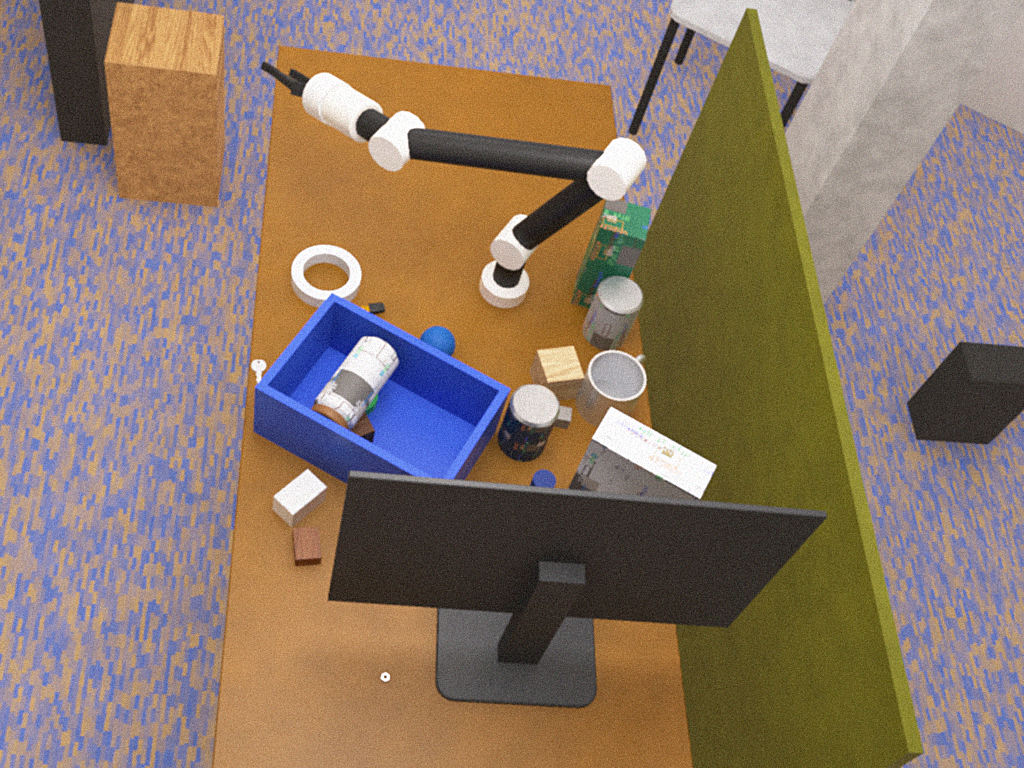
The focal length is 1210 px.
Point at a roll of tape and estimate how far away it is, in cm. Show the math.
Location: (324, 257)
Edge pixels: (291, 281), (359, 268)
Size in the image = √((359 - 291)² + (281 - 268)²) = 69 px
Real size ≈ 11.0 cm
Distance from the camera = focal length × real size / size in the image = 1210 × 11.0 / 69 = 192.9 cm
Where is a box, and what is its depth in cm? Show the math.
Location: (611, 248)
Edge pixels: (587, 247), (634, 265)
Size in the image = √((634 - 587)² + (265 - 247)²) = 50 px
Real size ≈ 7.9 cm
Distance from the camera = focal length × real size / size in the image = 1210 × 7.9 / 50 = 191.2 cm
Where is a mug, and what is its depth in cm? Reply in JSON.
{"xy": [613, 382], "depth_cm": 193.1}
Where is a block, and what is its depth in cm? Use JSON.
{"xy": [306, 546], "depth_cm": 165.9}
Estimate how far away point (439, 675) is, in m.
1.609
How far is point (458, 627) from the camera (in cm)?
165.1
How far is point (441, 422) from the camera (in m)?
1.832
